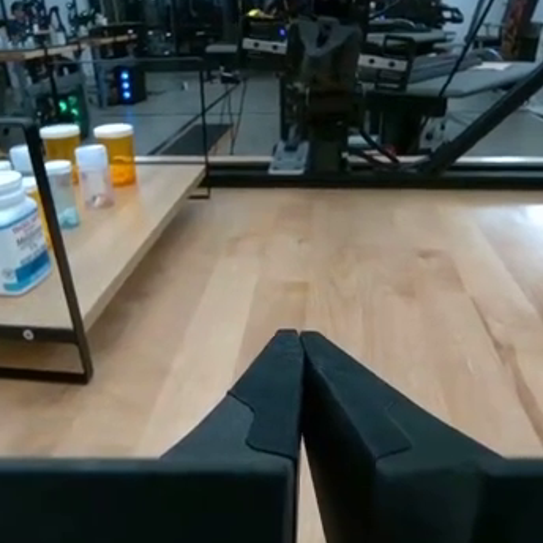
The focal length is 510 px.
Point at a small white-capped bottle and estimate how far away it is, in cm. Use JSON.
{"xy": [89, 155], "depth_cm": 53.0}
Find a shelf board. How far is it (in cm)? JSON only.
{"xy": [114, 237], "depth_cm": 47.3}
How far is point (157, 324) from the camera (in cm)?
42.1
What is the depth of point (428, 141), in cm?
115.9
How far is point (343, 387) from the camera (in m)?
0.079
